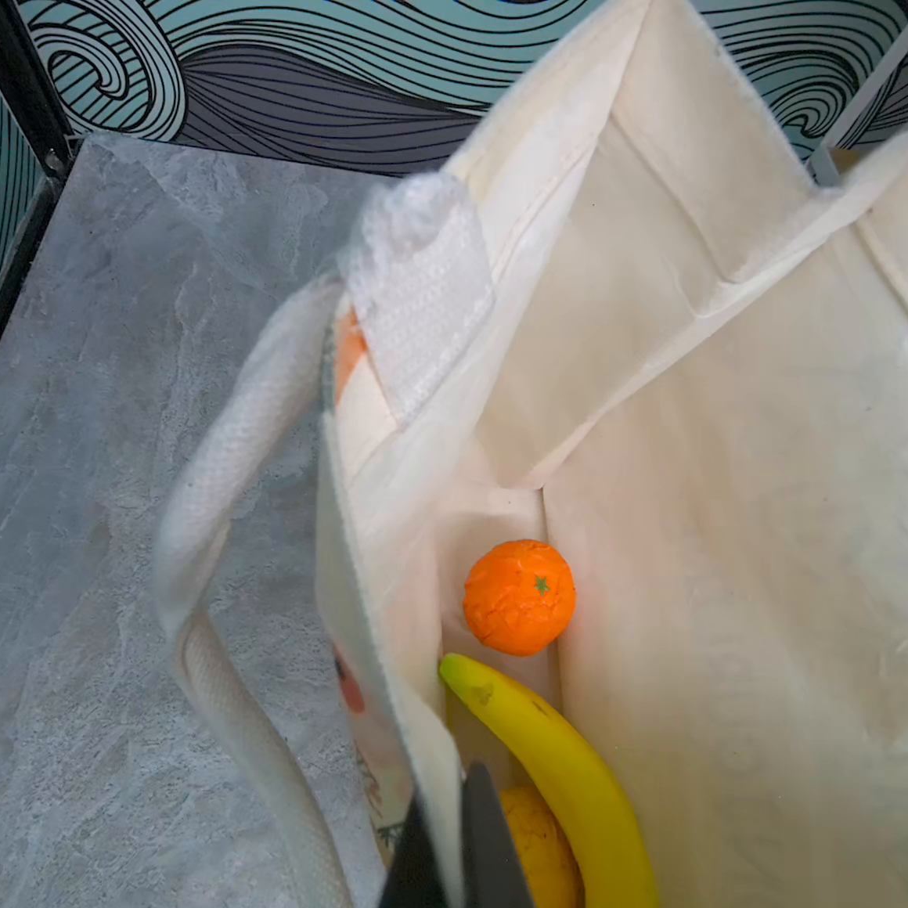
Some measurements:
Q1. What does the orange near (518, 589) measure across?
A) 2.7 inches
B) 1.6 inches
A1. A) 2.7 inches

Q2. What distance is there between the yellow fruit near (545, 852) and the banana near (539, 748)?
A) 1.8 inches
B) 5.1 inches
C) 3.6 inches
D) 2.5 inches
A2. A) 1.8 inches

